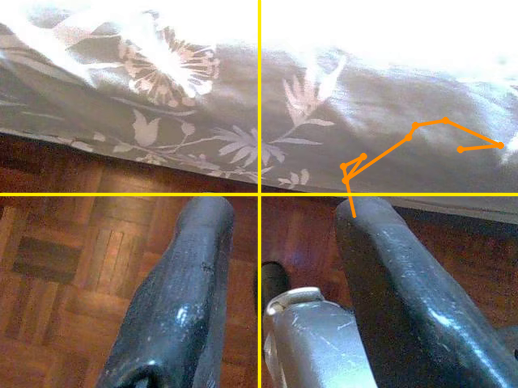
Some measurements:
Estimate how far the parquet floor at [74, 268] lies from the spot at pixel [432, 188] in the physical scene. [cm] 66.2 centimetres
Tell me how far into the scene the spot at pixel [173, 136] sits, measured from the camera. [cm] 33.6 centimetres
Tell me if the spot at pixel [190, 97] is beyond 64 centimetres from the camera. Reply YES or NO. NO
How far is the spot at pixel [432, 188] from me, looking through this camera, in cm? 32.2 centimetres
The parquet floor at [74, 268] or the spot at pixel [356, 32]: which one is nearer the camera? the spot at pixel [356, 32]
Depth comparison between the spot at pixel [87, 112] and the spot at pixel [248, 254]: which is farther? the spot at pixel [248, 254]
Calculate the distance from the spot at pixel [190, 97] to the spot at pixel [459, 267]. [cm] 69.4 centimetres
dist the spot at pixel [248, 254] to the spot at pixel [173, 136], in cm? 38.7 centimetres
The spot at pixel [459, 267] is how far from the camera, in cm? 69.6 centimetres
